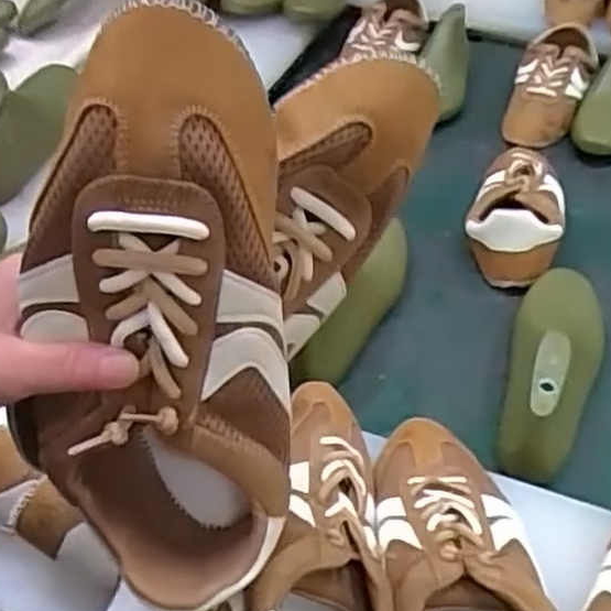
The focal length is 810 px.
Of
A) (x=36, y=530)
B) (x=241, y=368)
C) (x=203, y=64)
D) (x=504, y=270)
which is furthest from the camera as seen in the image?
(x=504, y=270)

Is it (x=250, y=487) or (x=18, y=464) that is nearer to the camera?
(x=250, y=487)

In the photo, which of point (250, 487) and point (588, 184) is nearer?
point (250, 487)

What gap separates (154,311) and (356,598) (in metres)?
0.285

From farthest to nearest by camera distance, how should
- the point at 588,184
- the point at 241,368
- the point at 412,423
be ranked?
1. the point at 588,184
2. the point at 412,423
3. the point at 241,368

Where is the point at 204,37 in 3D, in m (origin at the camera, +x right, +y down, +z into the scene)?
(-0.036, -0.095, 0.290)

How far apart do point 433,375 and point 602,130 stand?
505 millimetres

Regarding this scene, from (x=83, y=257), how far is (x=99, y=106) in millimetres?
57

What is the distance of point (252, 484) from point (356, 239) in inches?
4.78

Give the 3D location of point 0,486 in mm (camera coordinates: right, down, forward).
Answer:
(-207, 123, 546)

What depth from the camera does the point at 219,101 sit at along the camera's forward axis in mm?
291

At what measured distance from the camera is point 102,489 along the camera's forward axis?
373 millimetres

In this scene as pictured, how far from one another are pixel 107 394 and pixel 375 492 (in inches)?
11.43

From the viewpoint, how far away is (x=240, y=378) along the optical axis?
1.081ft

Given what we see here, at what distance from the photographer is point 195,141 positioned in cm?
29.5

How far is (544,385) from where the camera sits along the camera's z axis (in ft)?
2.151

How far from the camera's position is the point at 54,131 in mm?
916

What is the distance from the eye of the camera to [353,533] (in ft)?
1.663

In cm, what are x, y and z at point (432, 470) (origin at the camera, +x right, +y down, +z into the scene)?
(9.5, 12.4, 59.7)

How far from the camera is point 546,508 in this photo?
2.043 ft

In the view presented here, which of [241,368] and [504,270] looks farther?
[504,270]

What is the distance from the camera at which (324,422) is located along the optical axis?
57.1 centimetres

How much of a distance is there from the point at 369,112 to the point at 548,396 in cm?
38.6
